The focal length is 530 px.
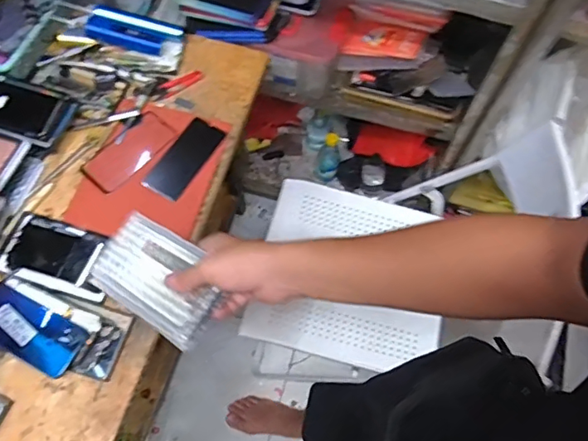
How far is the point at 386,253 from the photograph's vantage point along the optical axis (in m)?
0.469

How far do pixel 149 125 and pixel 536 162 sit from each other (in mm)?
648

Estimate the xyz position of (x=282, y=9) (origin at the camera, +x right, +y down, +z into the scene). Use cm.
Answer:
(-2.2, -40.4, 101.0)

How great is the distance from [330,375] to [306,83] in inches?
28.54

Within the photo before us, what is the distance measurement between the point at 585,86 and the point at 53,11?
0.962 metres

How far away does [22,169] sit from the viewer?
842 mm

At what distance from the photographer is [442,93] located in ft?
3.491

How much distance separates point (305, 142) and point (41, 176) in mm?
840

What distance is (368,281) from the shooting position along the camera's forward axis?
0.481 metres

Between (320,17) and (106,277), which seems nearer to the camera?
(106,277)

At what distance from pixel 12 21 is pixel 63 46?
84mm

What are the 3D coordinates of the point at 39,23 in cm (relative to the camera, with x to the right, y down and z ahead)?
(-42.5, -32.9, 88.8)

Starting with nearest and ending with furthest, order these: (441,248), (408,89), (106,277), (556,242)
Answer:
(556,242), (441,248), (106,277), (408,89)

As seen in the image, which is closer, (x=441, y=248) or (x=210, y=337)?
(x=441, y=248)

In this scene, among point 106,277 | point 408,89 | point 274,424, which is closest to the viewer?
point 106,277

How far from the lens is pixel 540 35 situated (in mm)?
743

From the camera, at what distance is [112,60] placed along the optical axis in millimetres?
937

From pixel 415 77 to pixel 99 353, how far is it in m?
0.743

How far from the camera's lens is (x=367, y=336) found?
3.459 ft

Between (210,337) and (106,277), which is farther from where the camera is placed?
(210,337)

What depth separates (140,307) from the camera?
56.6 cm

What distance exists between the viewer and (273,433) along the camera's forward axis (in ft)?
4.323

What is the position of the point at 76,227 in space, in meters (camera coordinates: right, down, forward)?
(-0.338, 0.011, 0.828)
